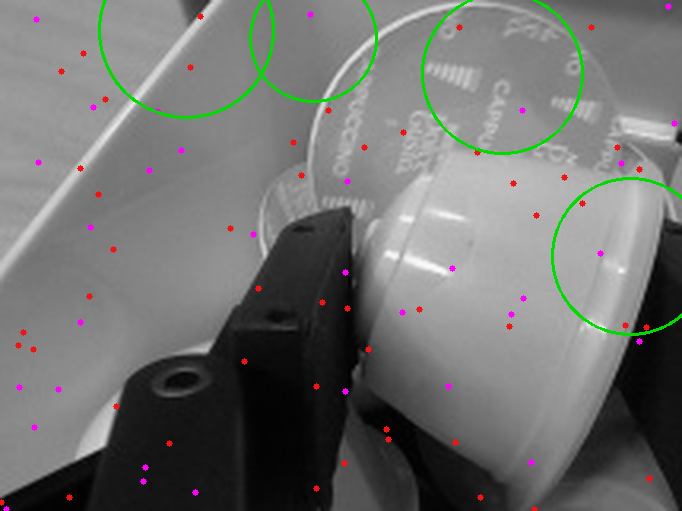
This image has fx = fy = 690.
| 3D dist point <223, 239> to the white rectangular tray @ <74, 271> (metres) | 0.03 |
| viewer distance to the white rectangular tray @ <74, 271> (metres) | 0.10 |
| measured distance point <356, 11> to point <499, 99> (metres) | 0.04 |
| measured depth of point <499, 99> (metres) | 0.11 |
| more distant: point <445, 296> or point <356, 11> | point <356, 11> |
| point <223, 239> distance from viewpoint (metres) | 0.13 |
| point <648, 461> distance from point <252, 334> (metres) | 0.05 |
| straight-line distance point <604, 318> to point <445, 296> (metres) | 0.02 |
